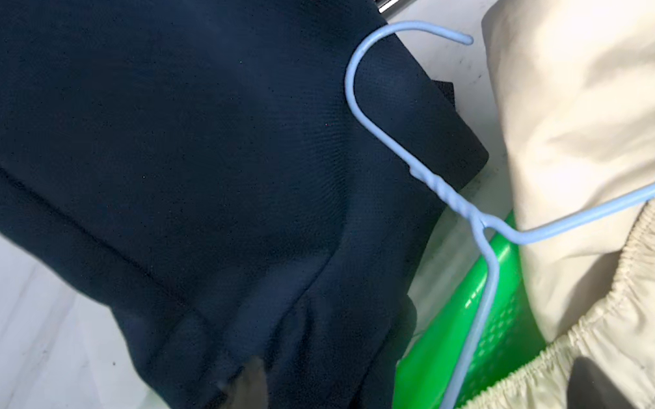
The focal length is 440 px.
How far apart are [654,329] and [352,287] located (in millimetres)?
116

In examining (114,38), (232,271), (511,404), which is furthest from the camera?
(511,404)

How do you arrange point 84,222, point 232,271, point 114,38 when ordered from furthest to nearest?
1. point 232,271
2. point 84,222
3. point 114,38

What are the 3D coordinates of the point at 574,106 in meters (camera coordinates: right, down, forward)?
(0.078, -0.029, 0.124)

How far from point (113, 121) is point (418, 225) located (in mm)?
155

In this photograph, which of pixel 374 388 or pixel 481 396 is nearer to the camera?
pixel 374 388

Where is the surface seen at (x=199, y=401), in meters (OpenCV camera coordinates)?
(-0.038, 0.058, 0.164)

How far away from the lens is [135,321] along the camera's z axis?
14.2 centimetres

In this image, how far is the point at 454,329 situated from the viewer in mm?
161

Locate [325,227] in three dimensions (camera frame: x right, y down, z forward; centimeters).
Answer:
(0.1, 0.7, 17.5)

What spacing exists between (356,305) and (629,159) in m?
0.119

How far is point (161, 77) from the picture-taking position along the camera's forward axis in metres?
0.093

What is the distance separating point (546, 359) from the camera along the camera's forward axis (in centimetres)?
18.0

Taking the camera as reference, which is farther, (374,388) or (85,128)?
(374,388)

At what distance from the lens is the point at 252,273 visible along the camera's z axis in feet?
0.523

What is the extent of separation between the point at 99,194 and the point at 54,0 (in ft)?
0.125

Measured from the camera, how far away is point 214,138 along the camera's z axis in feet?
0.360

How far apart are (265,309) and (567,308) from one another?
0.117 m

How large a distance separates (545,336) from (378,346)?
7.1 centimetres

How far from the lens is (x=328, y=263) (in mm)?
186

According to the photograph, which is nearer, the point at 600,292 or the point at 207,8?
the point at 207,8

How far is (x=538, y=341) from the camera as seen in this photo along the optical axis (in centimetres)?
18.8

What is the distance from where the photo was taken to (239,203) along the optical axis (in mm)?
129
